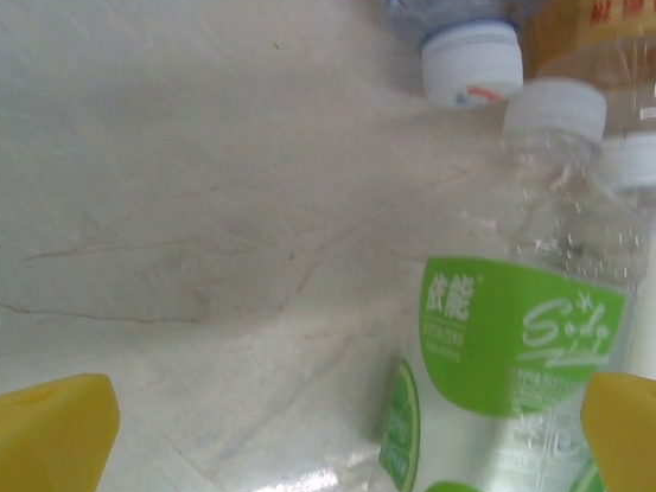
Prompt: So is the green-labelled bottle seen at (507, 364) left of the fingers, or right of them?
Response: right

